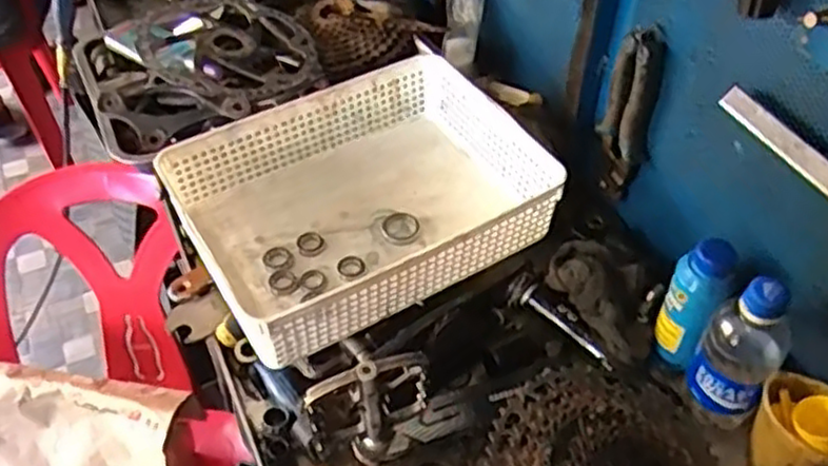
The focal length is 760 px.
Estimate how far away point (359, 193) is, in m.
0.713
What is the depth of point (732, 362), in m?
0.595
